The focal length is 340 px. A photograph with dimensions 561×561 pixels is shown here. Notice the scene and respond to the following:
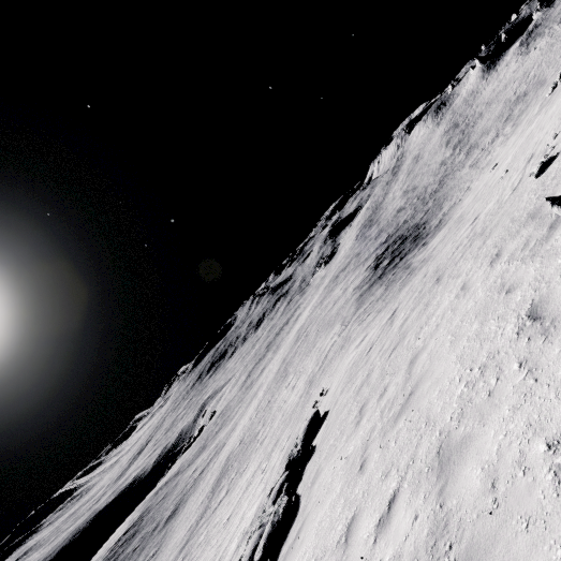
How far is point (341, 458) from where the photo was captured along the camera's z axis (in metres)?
8.15

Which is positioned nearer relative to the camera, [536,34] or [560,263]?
[560,263]

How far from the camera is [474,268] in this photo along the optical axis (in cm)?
870

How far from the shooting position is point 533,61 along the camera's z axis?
172 ft

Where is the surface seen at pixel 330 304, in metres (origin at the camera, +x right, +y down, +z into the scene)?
(6.73, 2.99, 45.65)

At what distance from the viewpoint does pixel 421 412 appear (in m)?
5.87

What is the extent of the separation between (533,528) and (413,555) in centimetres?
159

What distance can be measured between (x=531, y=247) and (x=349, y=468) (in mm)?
5576

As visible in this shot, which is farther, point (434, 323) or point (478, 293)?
point (434, 323)

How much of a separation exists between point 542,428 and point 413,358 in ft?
17.2

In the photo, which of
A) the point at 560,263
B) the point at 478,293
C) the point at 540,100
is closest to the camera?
the point at 560,263

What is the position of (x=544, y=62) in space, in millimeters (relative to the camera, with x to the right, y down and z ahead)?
(37395, -30846, 46606)

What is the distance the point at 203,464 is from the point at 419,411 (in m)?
58.7

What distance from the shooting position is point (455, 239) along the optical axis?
16.1m

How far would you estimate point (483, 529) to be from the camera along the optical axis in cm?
307

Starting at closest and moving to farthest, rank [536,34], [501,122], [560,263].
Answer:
[560,263], [501,122], [536,34]

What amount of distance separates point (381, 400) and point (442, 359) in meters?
2.50

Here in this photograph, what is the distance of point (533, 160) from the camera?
11.9 meters

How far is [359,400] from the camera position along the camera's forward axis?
10330mm

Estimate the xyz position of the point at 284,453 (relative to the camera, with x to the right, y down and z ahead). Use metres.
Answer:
(0.29, 10.26, 21.31)

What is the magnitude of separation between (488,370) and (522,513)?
85.5 inches

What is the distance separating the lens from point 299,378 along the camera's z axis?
31.7 meters

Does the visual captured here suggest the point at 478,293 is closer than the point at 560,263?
No
